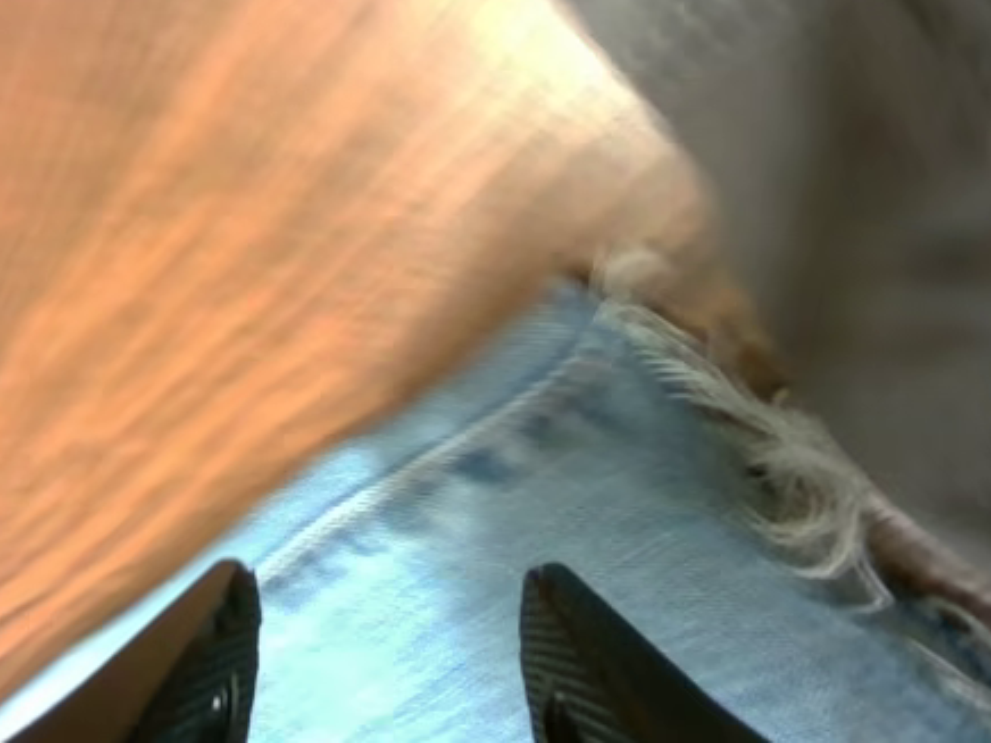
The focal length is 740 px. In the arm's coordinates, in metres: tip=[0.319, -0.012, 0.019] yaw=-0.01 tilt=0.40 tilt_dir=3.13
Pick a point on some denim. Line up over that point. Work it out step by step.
Denim: at (576, 519)
Spot straight below the gripper: (467, 461)
Offset right in the image ≈ 0.018 m
Offset up in the image ≈ -0.006 m
Image right, in the arm's axes = (cos(yaw), sin(yaw)) = (cos(-0.01), sin(-0.01)) = (1.000, -0.010)
Image up, in the arm's axes = (-sin(yaw), cos(yaw)) = (0.010, 1.000)
Move = offset right × image right + offset up × image up = 0.018 × (1.000, -0.010) + (-0.006) × (0.010, 1.000) = (0.018, -0.006) m
New position = tip + move = (0.319, -0.012) + (0.018, -0.006) = (0.337, -0.018) m
Length of the move = √(0.018² + (-0.006)²) = 0.019 m
Lined up to begin with (within 0.02 m)? 0.019 < 0.02, so yes
